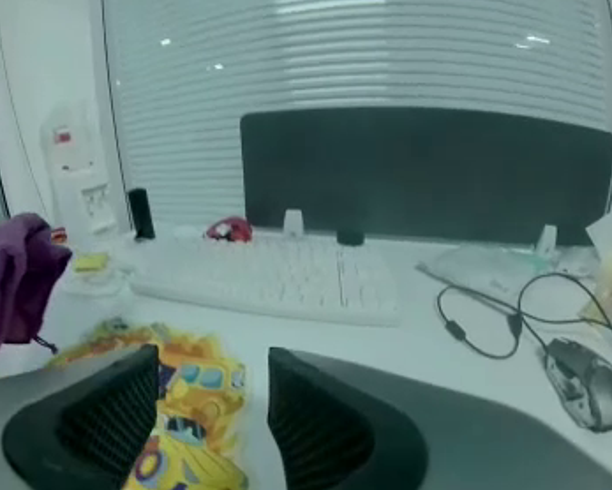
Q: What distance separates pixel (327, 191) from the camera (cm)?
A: approx. 52.8 cm
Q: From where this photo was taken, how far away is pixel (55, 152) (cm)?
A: approx. 110.6 cm
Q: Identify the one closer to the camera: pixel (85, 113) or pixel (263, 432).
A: pixel (263, 432)
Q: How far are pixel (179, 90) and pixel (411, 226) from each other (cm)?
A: approx. 58.4 cm
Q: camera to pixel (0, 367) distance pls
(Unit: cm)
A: approx. 15.6 cm
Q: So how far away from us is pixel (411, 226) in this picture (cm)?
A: approx. 54.1 cm
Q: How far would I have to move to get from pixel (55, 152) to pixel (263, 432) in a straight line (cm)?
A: approx. 191.1 cm
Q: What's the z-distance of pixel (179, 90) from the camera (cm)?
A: approx. 50.4 cm
